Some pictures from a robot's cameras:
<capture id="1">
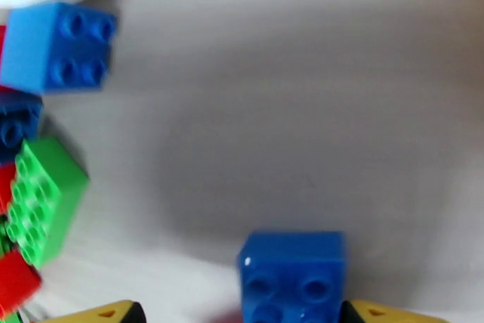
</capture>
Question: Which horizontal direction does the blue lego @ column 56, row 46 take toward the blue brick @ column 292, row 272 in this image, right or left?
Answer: Right

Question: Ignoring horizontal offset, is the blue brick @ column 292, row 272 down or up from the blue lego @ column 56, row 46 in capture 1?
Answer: Down

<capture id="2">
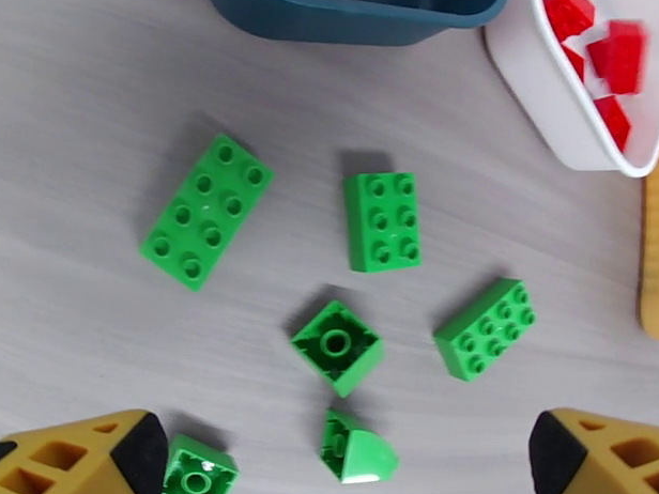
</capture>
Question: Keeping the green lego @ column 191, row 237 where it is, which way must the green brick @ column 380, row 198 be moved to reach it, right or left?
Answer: Left

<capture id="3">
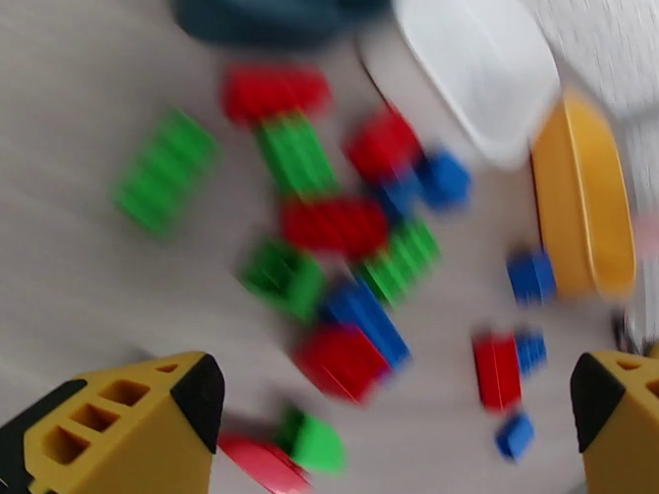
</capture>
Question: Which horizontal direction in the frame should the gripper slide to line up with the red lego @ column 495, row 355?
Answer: Right

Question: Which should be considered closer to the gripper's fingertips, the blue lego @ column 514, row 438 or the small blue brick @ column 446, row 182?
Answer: The small blue brick

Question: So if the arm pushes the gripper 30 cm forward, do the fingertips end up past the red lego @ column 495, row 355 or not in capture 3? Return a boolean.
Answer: True

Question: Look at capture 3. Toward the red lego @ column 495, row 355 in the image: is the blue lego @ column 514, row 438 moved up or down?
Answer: Up

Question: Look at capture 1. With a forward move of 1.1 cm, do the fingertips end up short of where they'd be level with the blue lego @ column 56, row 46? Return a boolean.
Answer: True

